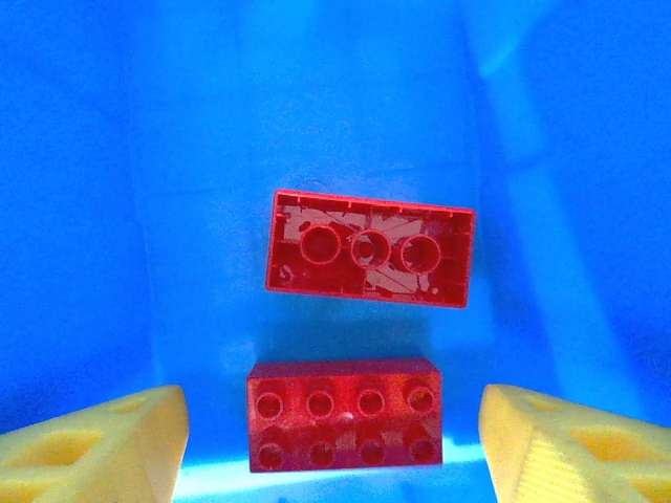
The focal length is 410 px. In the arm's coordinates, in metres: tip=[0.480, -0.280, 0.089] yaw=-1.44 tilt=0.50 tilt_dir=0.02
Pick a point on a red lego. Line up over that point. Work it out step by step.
Red lego: pixel (318, 236)
Spot straight below the gripper: (326, 374)
Gap right in the picture ~ -0.003 m
Gap up in the picture ~ 0.042 m
Picture right, in the arm's axes = (cos(yaw), sin(yaw)) = (cos(-1.44), sin(-1.44)) = (0.130, -0.991)
Picture up, in the arm's axes = (-sin(yaw), cos(yaw)) = (0.991, 0.130)
Move = gap right * picture right + gap up * picture up = -0.003 * (0.130, -0.991) + 0.042 * (0.991, 0.130) = (0.041, 0.008) m
Target = tip + move = (0.480, -0.280) + (0.041, 0.008) = (0.521, -0.272) m
Distance to move = sqrt(0.041**2 + 0.008**2) = 0.042 m
Lined up before the move (within 0.02 m)? 0.042 >= 0.02, so no
